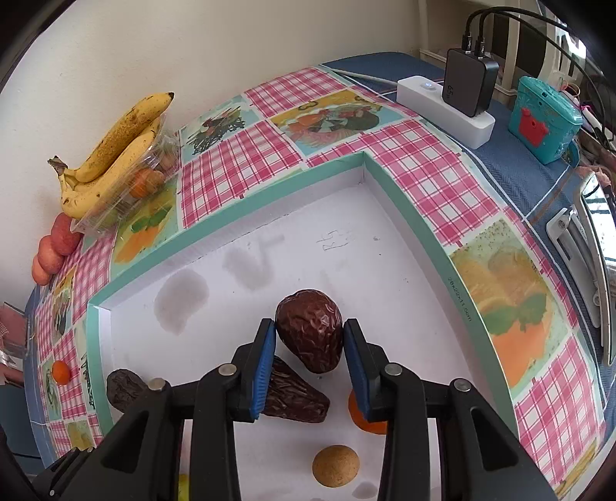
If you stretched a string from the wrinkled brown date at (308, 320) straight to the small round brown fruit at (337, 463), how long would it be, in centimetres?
roughly 7.6 cm
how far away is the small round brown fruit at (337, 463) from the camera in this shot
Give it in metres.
roughly 0.085 m
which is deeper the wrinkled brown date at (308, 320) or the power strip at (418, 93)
the power strip
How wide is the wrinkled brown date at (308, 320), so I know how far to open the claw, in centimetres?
roughly 4.1 cm
